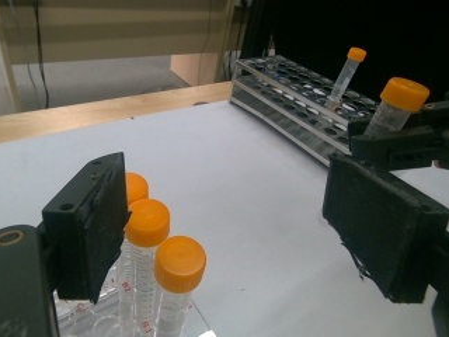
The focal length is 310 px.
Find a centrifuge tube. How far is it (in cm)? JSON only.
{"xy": [404, 94], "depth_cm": 16.2}
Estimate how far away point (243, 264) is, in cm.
26.8
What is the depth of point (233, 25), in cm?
170.2
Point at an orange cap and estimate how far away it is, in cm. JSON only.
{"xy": [178, 263], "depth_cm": 12.0}
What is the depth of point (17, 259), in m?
0.06
